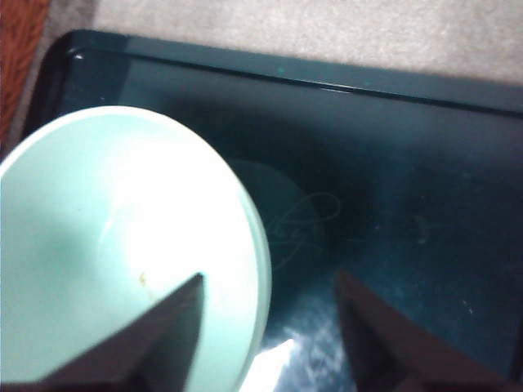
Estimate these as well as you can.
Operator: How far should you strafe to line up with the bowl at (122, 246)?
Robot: 6.9 centimeters left
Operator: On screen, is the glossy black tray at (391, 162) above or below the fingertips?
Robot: above
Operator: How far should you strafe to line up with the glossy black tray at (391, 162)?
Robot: 5.1 centimeters right
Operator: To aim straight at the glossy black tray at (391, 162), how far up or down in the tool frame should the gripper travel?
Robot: 2.9 centimeters up
